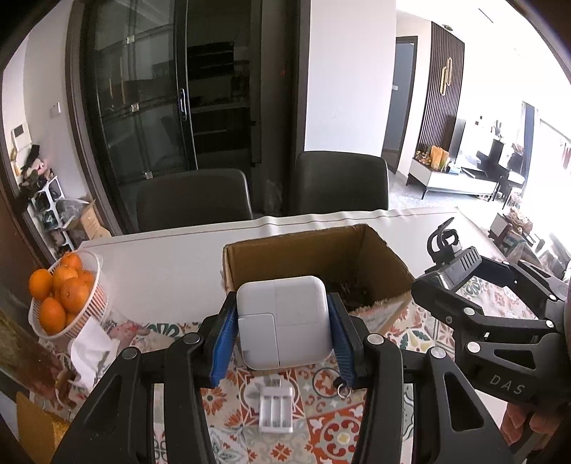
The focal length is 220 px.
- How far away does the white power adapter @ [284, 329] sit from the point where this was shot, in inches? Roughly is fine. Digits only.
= 4
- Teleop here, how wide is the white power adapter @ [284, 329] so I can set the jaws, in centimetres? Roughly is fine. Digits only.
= 4
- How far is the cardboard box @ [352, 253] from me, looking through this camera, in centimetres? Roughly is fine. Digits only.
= 38
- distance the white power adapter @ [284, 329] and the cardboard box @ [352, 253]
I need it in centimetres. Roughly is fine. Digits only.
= 31
